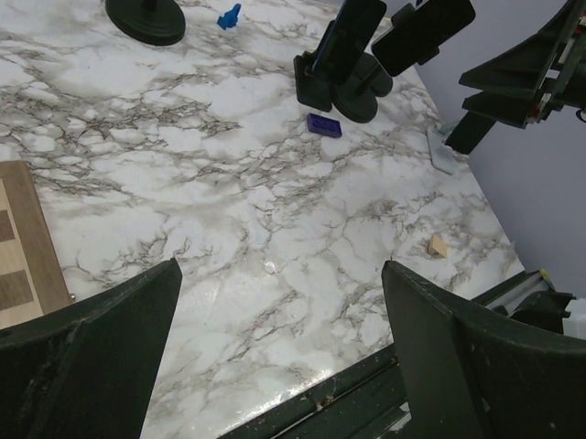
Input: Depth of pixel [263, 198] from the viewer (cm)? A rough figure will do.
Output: Roughly 51cm
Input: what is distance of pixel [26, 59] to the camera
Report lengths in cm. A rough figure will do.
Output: Roughly 43cm
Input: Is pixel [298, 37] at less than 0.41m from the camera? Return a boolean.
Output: False
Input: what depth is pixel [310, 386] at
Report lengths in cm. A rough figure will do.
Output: Roughly 43cm
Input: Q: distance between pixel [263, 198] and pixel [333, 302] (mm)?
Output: Roughly 176mm
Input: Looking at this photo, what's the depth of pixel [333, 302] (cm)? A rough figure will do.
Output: Roughly 50cm
